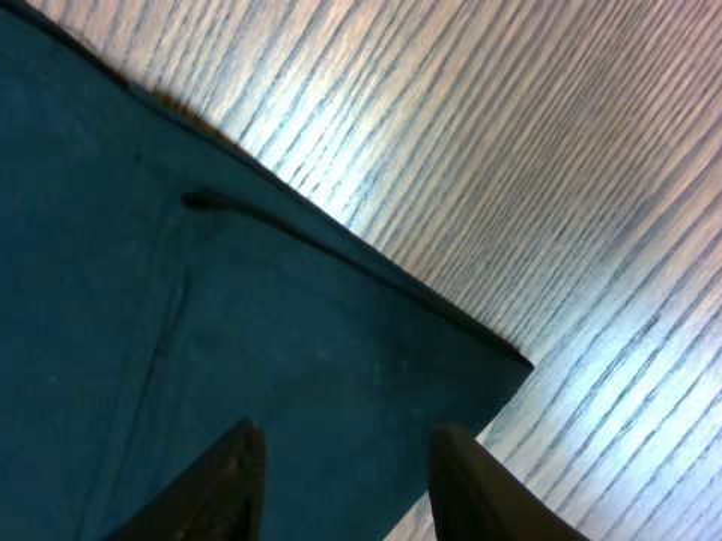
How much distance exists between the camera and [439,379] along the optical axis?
0.205m

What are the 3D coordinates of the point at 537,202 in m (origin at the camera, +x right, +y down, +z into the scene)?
(0.067, -0.026, 0.187)

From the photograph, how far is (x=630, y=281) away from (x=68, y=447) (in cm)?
26.3

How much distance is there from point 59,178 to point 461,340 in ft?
0.604

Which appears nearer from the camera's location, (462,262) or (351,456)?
(462,262)

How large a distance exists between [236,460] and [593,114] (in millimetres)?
169

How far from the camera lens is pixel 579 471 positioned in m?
0.207

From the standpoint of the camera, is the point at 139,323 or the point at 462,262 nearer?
the point at 462,262

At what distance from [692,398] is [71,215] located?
268 millimetres

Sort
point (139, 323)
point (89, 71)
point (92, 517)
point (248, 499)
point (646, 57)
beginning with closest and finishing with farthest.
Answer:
point (248, 499), point (646, 57), point (89, 71), point (139, 323), point (92, 517)

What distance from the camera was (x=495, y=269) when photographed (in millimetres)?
193

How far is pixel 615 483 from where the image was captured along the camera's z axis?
20.6 cm

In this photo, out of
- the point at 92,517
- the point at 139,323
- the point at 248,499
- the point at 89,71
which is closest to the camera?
the point at 248,499

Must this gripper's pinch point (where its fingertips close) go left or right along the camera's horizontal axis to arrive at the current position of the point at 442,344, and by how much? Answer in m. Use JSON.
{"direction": "right", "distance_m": 0.037}

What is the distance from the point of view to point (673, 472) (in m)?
0.203

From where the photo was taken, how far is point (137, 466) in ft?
0.756

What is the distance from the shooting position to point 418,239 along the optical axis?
194mm

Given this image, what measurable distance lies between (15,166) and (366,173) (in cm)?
15.4

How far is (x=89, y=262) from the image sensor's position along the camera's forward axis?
211 mm

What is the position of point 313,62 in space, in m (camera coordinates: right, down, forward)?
(-0.018, -0.079, 0.184)

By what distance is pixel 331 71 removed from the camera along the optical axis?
0.605 feet

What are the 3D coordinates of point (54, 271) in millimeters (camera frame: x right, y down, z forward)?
(-138, 0, 214)

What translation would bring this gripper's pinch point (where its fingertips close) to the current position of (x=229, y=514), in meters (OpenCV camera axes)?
(-0.017, 0.003, -0.020)

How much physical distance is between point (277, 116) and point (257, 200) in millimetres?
34

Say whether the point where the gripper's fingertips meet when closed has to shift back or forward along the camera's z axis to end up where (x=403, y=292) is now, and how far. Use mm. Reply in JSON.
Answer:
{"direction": "forward", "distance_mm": 104}

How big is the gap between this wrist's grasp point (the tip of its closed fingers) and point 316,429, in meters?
0.127

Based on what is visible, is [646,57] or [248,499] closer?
[248,499]
